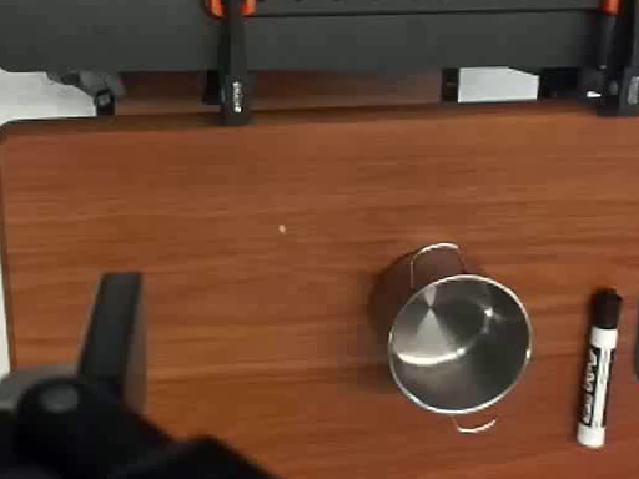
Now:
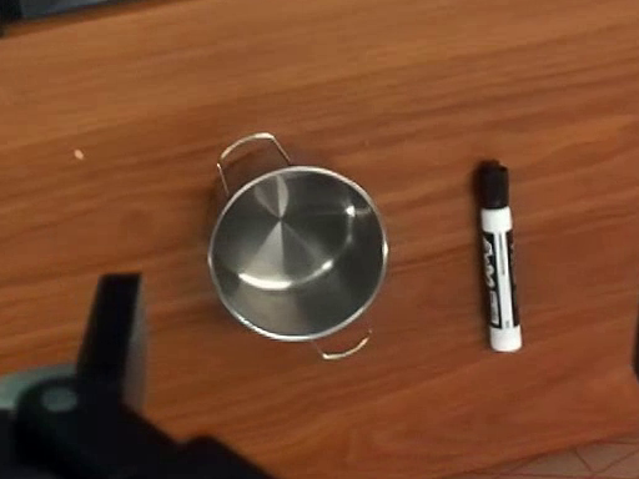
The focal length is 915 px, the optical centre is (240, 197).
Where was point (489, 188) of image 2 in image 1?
[604, 312]
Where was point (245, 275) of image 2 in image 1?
[400, 350]
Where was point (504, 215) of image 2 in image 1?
[612, 335]
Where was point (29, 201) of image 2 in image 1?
[233, 259]
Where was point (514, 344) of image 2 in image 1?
[597, 441]
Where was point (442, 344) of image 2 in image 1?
[536, 431]
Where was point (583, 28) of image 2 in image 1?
out of view
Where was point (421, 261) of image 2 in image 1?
[534, 359]
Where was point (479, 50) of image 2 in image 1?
[617, 197]
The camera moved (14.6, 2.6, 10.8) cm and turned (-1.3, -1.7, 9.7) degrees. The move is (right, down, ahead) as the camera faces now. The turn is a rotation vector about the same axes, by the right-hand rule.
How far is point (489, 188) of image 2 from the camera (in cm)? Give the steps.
Match in image 1: (604, 312)
Lens distortion: small
Corrected for the turn = (604, 312) rotated by (1.3, 1.7, -9.7) degrees = (648, 226)
Parallax in x = 648 - 489 = 159 px
Pixels from centre = 648 - 240 = 408 px
Depth = (focal length · move right - pixels from centre · move ahead) / parallax = (915 · 14.6 - 408 · 10.8) / 159 = (13359 - 4406.4) / 159 = 8952.6 / 159 = 56.3 cm
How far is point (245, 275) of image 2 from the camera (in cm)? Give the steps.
Match in image 1: (400, 350)
Lens distortion: small
Corrected for the turn = (400, 350) rotated by (1.3, 1.7, -9.7) degrees = (449, 298)
Parallax in x = 449 - 245 = 204 px
Pixels from centre = 449 - 240 = 209 px
Depth = (focal length · move right - pixels from centre · move ahead) / parallax = (915 · 14.6 - 209 · 10.8) / 204 = (13359 - 2257.2) / 204 = 11101.8 / 204 = 54.4 cm
